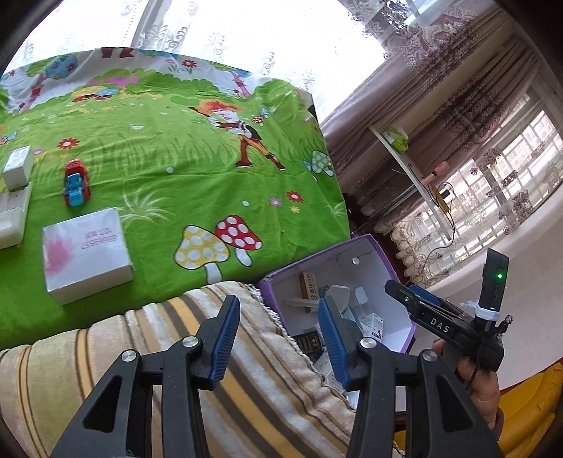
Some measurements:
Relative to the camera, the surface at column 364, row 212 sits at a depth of one thousand six hundred eighty-seven millimetres.
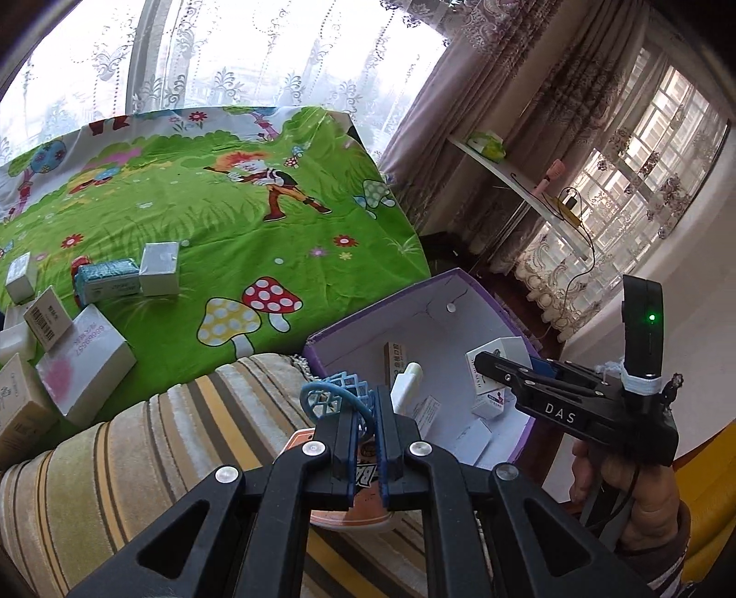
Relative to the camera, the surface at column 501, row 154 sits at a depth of eight hundred eighty-one millimetres.
